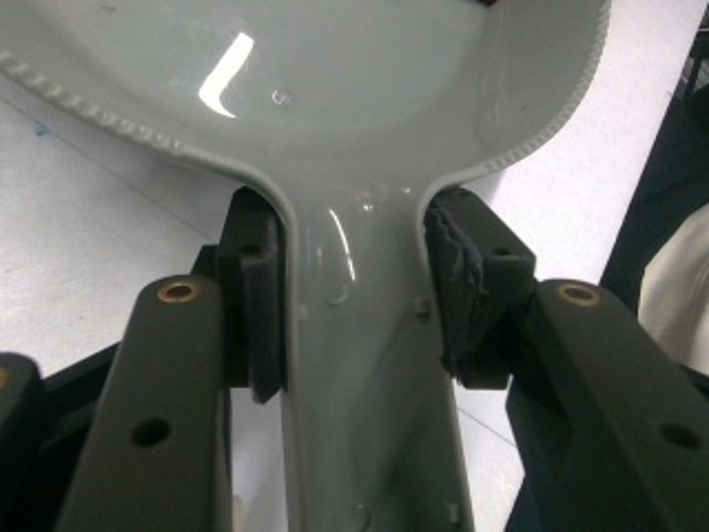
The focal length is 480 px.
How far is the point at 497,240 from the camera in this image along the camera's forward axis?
0.083m

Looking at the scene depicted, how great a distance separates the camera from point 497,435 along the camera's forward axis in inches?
5.48

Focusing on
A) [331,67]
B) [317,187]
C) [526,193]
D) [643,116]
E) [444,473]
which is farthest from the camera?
[643,116]

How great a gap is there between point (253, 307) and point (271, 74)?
63 millimetres

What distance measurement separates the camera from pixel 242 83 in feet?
0.359

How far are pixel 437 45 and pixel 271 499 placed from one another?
0.405 feet

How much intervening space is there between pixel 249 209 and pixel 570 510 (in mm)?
69

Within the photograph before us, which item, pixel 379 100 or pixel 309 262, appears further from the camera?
pixel 379 100

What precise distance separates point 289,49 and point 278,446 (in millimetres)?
95

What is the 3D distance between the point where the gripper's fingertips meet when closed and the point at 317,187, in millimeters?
17

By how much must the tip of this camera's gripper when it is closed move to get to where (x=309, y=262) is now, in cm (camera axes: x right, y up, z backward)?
(-0.5, -0.4, 1.9)

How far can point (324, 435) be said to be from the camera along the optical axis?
7.8 centimetres

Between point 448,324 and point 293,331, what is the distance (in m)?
0.028

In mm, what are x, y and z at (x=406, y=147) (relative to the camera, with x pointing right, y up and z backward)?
(12, 28, -114)

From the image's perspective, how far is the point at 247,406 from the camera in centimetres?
11.2

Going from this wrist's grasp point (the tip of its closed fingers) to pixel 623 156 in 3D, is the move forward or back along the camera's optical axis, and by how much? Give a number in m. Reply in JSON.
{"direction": "forward", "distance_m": 0.069}

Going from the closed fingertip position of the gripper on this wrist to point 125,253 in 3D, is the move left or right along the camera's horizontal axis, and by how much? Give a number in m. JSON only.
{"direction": "left", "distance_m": 0.049}

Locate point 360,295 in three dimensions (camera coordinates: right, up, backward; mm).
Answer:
(1, -5, -89)

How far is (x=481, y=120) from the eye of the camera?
11.7 centimetres

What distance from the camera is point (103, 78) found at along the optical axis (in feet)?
0.308

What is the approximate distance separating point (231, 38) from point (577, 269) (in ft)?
0.407

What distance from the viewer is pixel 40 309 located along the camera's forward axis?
0.318 ft

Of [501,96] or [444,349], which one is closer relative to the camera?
[444,349]

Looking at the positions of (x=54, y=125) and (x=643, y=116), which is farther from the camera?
(x=643, y=116)

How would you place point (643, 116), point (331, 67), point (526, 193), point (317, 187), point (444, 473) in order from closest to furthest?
1. point (444, 473)
2. point (317, 187)
3. point (331, 67)
4. point (526, 193)
5. point (643, 116)

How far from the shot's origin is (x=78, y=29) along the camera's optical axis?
0.313 ft

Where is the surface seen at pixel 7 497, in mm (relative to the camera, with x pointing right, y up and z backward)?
(-37, -25, -49)
